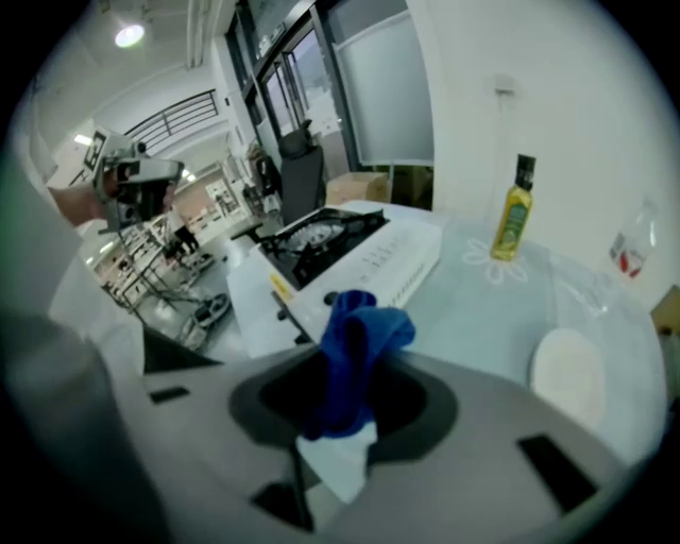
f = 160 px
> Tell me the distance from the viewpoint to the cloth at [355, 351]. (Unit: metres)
0.095m
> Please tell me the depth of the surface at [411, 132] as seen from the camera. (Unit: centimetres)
100.5cm
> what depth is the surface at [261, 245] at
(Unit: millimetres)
339mm
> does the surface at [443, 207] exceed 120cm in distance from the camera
No
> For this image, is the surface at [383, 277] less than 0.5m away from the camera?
Yes
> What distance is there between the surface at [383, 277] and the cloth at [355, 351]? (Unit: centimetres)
10.9cm
